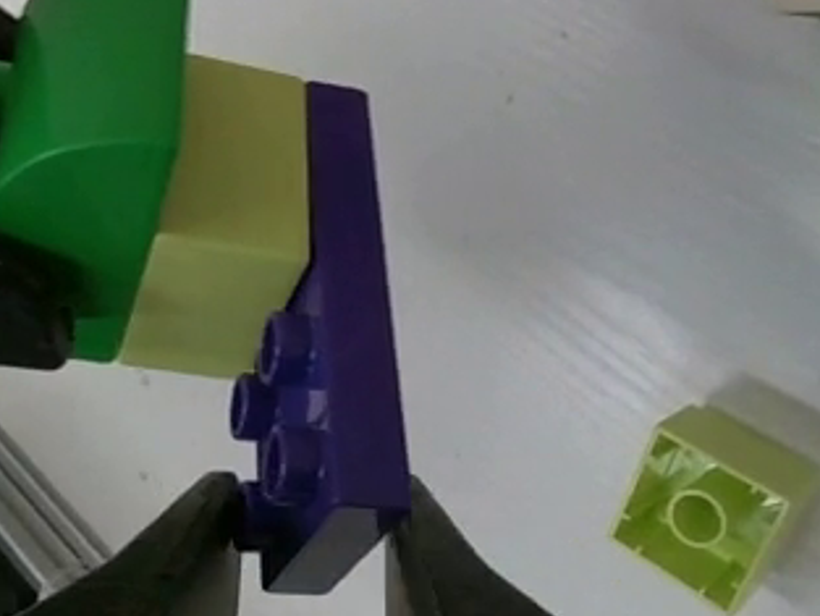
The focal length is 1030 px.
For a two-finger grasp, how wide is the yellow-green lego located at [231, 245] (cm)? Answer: 1.8 cm
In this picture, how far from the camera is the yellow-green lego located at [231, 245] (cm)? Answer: 12.3 cm
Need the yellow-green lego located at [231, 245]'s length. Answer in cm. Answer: 4.2 cm
